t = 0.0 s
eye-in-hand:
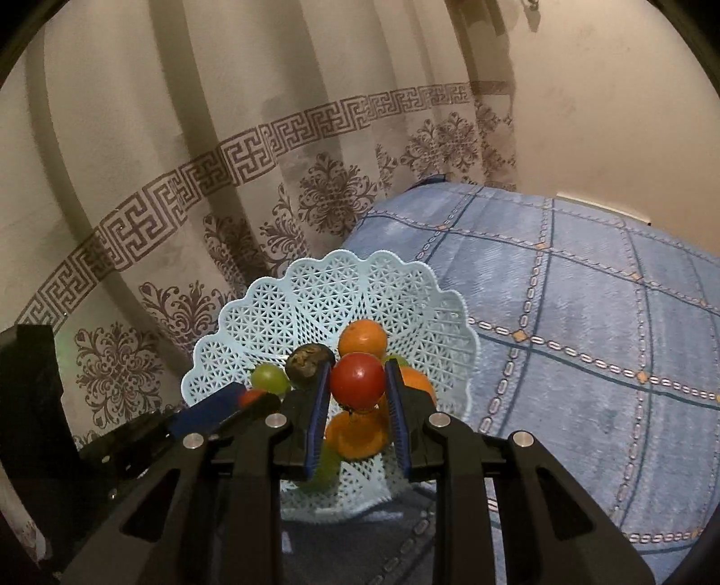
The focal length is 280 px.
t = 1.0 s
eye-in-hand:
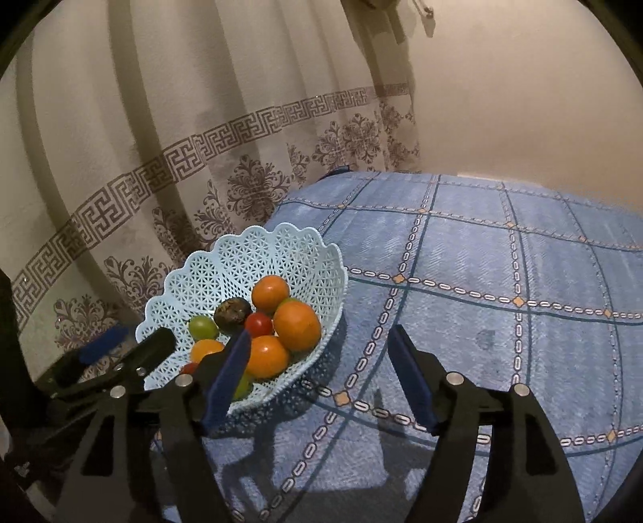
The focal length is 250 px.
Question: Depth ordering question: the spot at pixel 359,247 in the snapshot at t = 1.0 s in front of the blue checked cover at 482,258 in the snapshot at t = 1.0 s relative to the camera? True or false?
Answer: False

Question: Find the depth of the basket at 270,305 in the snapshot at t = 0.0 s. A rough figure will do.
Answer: Roughly 26cm

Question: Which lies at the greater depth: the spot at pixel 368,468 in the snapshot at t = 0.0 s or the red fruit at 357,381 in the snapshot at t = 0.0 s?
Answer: The spot at pixel 368,468 in the snapshot at t = 0.0 s

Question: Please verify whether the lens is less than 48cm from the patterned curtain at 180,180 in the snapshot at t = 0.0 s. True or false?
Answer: True

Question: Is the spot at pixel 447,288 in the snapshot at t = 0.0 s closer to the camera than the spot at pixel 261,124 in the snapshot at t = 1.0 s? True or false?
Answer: True

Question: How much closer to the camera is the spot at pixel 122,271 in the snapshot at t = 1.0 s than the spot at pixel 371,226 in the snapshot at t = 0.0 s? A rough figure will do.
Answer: 15cm

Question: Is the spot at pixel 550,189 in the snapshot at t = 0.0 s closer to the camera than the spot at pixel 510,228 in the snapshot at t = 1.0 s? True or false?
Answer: False

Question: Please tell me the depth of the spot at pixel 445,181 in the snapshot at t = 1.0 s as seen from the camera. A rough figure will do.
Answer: Roughly 39cm

